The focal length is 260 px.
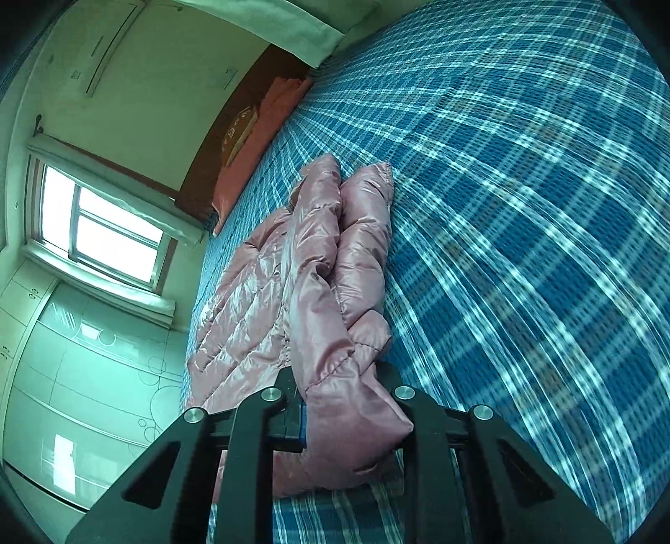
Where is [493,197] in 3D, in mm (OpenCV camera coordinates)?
(86, -46, 119)

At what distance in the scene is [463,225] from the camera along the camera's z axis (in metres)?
0.13

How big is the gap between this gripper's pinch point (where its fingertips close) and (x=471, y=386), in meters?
0.07

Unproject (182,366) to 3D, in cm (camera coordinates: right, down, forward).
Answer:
(-152.7, 84.8, 208.6)

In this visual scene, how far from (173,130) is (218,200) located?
0.70m

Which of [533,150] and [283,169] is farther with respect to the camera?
[283,169]

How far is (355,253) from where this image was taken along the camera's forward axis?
133 millimetres

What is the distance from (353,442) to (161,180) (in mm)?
2107

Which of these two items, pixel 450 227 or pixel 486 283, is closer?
pixel 486 283

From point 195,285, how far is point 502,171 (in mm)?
2423

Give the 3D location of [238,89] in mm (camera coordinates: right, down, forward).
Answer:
(-644, -1226, 1230)

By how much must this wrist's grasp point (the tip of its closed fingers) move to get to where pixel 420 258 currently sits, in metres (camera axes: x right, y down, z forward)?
(0.048, -0.049, 0.020)

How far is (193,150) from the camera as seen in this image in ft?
4.72

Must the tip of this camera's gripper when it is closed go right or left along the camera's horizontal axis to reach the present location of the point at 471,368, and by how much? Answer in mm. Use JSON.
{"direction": "right", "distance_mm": 59}

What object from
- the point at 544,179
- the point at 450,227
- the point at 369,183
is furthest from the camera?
the point at 369,183

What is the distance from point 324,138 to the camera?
1.312 ft

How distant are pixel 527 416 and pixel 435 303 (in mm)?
77

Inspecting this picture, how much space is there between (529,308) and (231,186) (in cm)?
142.8

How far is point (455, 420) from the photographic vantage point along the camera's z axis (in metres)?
0.07

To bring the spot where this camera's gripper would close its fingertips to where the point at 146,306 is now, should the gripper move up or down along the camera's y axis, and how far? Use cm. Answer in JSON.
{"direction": "down", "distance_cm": 21.2}

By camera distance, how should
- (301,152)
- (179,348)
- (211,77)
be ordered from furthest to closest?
(179,348), (211,77), (301,152)

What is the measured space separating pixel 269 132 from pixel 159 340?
2222 mm

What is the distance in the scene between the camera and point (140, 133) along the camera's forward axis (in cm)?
121.1

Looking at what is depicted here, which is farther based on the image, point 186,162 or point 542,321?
point 186,162

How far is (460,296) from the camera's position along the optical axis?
11.9cm

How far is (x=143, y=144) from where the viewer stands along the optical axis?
127.2 centimetres

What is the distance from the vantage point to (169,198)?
157.0cm
